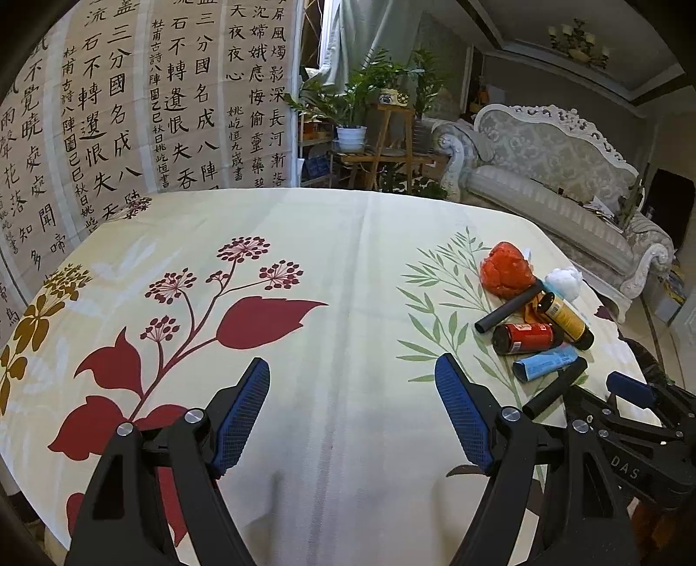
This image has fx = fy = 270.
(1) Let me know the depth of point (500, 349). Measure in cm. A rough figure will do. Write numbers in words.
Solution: eighteen centimetres
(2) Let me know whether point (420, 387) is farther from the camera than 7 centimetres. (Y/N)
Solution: Y
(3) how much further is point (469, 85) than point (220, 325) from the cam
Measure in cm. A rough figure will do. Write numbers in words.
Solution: three hundred twenty-five centimetres
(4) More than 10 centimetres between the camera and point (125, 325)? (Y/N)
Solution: Y
